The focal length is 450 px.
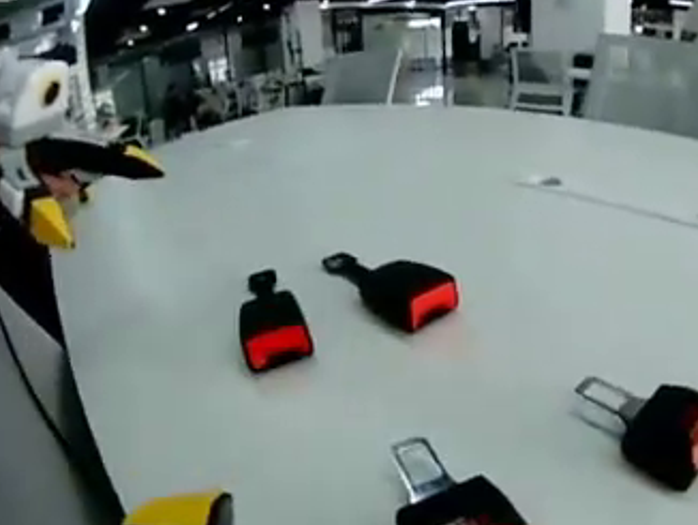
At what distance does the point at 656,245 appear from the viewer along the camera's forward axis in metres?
0.386

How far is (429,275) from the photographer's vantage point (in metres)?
0.331

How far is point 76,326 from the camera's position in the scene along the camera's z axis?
427mm

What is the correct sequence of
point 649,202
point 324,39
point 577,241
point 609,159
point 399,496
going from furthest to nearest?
point 324,39 → point 609,159 → point 649,202 → point 577,241 → point 399,496

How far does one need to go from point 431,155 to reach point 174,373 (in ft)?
1.997

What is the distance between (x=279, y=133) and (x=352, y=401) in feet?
3.623

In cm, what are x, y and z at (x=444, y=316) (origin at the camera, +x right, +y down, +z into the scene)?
(7.1, 4.0, 33.4)

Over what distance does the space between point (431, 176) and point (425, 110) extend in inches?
29.26

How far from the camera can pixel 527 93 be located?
2996 mm

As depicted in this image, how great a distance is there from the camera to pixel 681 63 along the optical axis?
33.00 inches

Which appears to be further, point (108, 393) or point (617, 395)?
point (108, 393)

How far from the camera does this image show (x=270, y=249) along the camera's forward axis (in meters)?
0.502

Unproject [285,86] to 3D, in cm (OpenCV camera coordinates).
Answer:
(-94.1, -234.7, 579.4)

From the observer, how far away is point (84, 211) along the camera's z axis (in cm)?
91.7

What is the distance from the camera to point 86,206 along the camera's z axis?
95.4 cm

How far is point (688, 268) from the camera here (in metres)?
0.336

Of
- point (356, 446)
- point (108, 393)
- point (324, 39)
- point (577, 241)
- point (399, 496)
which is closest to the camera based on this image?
point (399, 496)

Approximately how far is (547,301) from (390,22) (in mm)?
6999

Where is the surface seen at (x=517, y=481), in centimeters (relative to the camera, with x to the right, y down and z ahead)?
(7.9, 10.8, 19.3)

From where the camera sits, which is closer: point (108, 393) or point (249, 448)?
point (249, 448)

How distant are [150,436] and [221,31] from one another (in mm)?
7415

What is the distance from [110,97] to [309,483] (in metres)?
7.313

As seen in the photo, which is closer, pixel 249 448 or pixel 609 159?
pixel 249 448
